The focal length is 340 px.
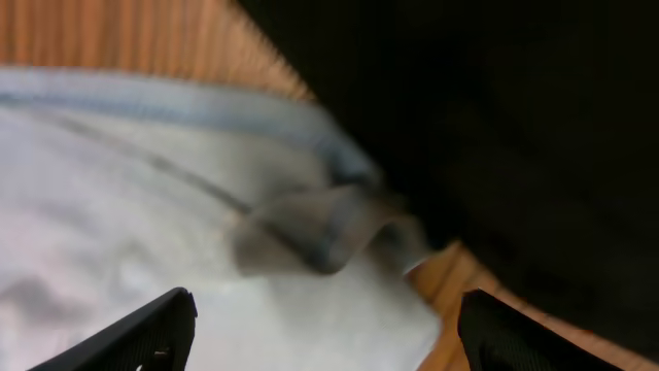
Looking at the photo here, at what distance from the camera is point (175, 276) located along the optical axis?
13.7 cm

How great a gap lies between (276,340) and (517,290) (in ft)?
0.325

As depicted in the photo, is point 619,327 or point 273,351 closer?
point 619,327

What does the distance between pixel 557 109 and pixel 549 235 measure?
0.132 ft

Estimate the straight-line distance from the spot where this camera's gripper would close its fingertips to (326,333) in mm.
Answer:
54

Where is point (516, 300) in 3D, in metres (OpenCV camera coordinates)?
(0.068, 0.042, 0.120)

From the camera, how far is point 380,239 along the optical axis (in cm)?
11.4

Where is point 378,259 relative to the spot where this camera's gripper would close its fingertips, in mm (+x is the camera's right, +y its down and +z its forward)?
(19, -8, 25)

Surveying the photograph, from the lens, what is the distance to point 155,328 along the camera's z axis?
0.244 feet

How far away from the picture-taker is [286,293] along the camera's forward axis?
0.135 meters

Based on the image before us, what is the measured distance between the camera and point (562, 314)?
115mm

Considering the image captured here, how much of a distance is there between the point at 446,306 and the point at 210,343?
106 mm

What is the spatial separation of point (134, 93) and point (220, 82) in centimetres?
3.1

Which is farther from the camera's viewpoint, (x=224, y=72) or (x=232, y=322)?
(x=232, y=322)

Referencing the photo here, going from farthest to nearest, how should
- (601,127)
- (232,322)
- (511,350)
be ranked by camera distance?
1. (232,322)
2. (601,127)
3. (511,350)

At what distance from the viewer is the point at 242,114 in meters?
0.108

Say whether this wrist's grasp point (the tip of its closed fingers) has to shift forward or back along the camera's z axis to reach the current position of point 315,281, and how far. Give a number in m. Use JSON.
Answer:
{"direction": "forward", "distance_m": 0.036}

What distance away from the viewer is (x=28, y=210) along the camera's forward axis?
5.45 inches

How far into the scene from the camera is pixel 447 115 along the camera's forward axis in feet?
0.313

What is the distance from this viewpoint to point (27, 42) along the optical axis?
110 mm

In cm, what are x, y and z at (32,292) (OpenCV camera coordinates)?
(-14.0, 5.2, 15.8)

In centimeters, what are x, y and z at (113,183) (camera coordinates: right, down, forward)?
(-8.1, 0.0, 12.6)

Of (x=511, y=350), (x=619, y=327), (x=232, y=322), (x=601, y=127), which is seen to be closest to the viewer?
(x=511, y=350)

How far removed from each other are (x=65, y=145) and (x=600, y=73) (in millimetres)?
173

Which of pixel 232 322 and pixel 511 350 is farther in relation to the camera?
pixel 232 322

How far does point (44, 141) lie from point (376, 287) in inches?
5.34

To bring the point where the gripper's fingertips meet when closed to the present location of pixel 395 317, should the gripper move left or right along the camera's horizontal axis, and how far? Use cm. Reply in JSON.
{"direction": "right", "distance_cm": 2.7}
